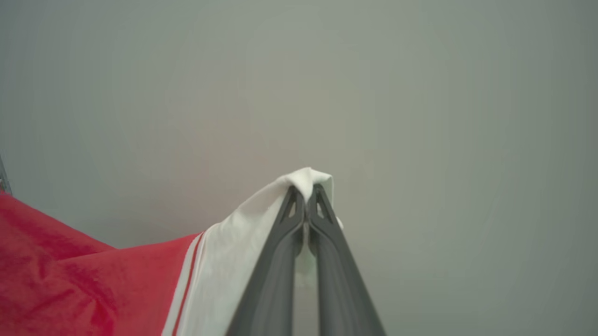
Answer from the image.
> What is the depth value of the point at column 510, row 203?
about 0.274 metres
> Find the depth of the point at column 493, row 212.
about 0.280 metres
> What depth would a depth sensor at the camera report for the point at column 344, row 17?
about 0.269 metres
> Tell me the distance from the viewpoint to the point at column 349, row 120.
about 0.288 metres
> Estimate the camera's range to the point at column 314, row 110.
about 0.293 metres
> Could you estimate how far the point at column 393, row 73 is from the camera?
about 0.271 metres
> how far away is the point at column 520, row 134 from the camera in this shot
about 0.257 metres
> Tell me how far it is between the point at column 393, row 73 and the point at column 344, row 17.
about 0.089 metres
